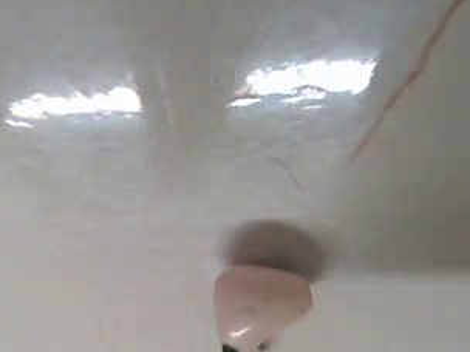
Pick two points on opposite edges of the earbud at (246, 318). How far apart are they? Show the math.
Physical size ~ 1.3 cm
Edges: (217, 318), (297, 318)
Size in pixels = 297 - 217 = 80 px
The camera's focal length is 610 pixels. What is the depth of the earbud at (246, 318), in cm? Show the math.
Distance = focal length * physical size / size in pixels = 610 * 1.3 / 80 = 9.9 cm
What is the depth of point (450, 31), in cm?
7.0
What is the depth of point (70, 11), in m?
0.08
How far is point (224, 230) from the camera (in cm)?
10.3
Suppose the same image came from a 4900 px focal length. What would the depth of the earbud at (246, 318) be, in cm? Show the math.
Distance = focal length * physical size / size in pixels = 4900 * 1.3 / 80 = 79.6 cm
